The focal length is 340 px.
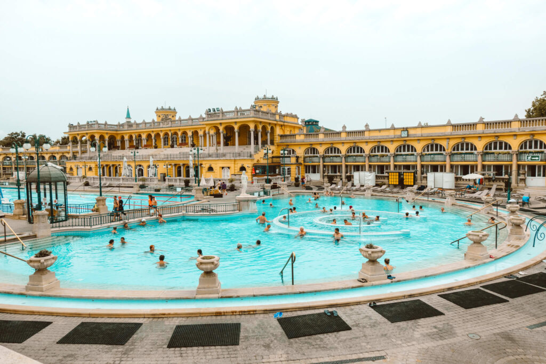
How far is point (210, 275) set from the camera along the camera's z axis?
10.1 m

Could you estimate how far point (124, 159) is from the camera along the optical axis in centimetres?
5231

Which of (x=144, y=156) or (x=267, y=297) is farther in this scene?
(x=144, y=156)

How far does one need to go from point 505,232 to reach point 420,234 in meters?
4.47

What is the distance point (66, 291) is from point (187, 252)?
7151 mm

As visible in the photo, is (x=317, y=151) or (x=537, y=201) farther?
(x=317, y=151)

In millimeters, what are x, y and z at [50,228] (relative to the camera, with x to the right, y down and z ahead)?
(-12658, 2644, 19562)

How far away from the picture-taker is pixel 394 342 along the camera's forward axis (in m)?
7.43

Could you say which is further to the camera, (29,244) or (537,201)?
(537,201)

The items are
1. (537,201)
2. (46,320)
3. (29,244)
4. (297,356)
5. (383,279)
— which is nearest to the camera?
(297,356)

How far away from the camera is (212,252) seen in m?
17.0

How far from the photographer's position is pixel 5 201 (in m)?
40.1

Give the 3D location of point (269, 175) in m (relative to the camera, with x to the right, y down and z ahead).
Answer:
(-0.55, -0.88, 47.19)

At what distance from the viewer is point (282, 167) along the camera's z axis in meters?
51.3

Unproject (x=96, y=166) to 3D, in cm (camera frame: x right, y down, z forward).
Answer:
(-3350, -294, 6525)

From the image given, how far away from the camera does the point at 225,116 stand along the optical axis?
53.4m

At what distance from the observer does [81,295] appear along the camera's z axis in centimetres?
999

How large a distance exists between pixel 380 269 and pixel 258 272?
5.12m

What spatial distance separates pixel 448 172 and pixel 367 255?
3309 centimetres

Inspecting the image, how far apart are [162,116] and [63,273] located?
226ft

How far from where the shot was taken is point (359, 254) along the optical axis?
16.3 m

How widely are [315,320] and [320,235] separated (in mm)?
11420

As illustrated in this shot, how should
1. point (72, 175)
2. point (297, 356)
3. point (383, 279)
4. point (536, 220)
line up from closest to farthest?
point (297, 356) → point (383, 279) → point (536, 220) → point (72, 175)
